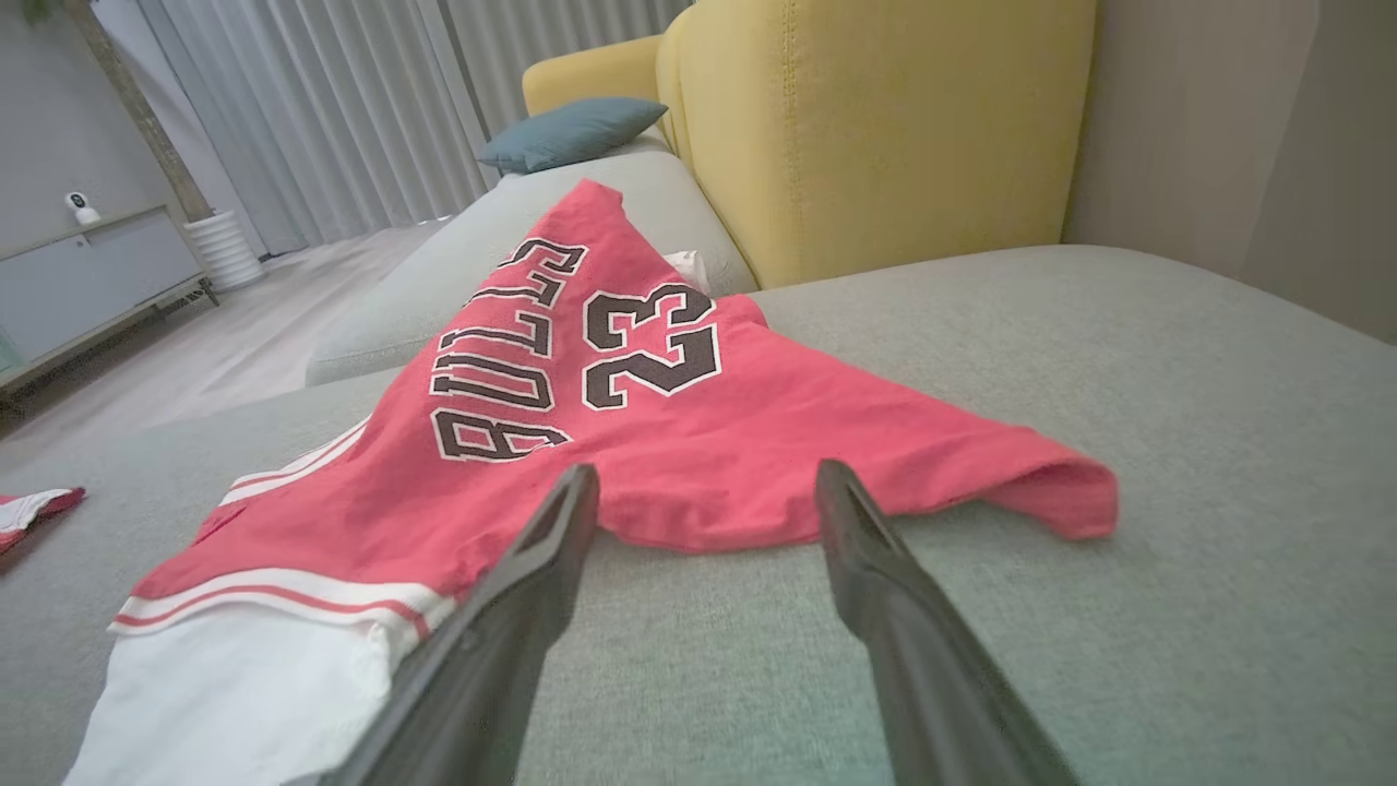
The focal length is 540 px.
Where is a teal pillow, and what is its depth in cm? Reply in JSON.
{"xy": [589, 127], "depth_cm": 154.4}
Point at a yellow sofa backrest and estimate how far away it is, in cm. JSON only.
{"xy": [870, 121], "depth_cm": 47.6}
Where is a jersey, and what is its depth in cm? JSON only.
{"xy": [594, 367], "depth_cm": 30.3}
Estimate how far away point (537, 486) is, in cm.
23.7
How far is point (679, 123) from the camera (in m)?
1.526
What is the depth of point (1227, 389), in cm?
23.7
